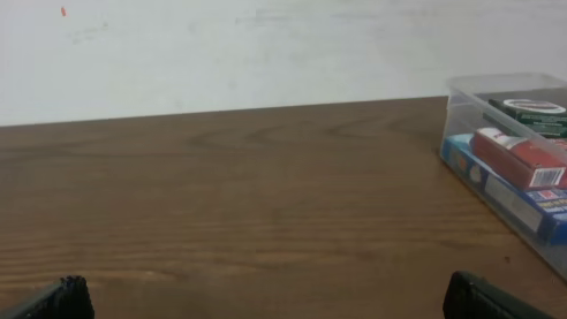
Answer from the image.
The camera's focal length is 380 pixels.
Operator: In which lateral direction, left or right, does the container at <561, 210> sit relative to the gripper? Tell me briefly.
Robot: Right, as far as I can tell.
